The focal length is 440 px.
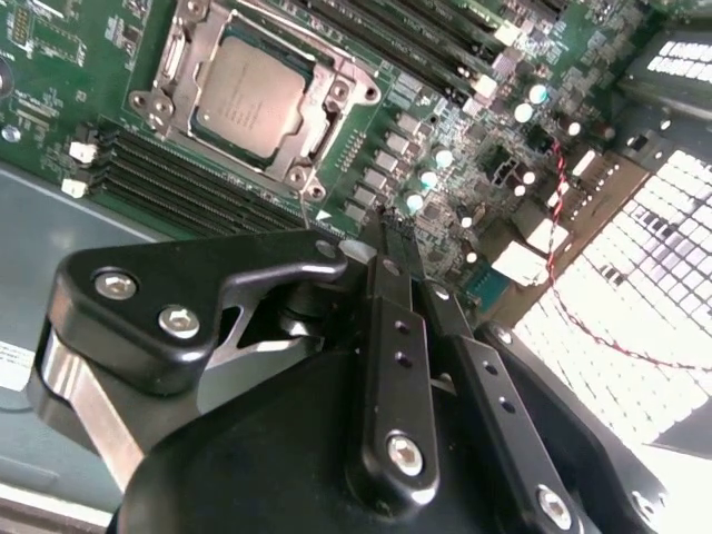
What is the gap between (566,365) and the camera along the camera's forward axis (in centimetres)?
18.3

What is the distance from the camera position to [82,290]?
2.67 inches

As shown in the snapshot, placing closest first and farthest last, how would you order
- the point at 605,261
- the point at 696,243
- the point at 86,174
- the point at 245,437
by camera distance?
the point at 245,437, the point at 696,243, the point at 605,261, the point at 86,174

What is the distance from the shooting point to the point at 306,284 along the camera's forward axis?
4.18 inches

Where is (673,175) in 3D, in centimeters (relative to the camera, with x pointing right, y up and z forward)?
(12.8, 3.6, 17.4)

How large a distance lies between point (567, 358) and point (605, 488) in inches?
4.34

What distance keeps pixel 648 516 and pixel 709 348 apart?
87 mm

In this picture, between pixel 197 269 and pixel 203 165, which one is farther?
pixel 203 165

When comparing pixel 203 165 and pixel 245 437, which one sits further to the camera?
pixel 203 165

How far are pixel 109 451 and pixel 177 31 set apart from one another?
0.18 m

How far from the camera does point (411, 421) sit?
2.75 inches

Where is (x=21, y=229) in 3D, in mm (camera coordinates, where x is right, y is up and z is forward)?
(-152, 16, 198)

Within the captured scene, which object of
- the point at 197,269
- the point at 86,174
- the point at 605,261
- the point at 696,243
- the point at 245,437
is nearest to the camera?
the point at 245,437

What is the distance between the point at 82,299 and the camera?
2.62 inches

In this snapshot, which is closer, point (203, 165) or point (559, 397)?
point (559, 397)

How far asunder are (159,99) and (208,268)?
5.90 inches

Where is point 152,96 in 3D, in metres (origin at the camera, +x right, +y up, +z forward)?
(-0.093, 0.077, 0.201)

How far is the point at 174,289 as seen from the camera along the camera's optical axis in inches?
3.05

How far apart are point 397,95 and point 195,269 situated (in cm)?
15.2

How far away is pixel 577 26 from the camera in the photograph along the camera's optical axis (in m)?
0.19

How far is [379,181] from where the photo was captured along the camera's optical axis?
218 millimetres

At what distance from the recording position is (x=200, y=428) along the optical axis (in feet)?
0.20

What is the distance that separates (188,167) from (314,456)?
0.627 feet
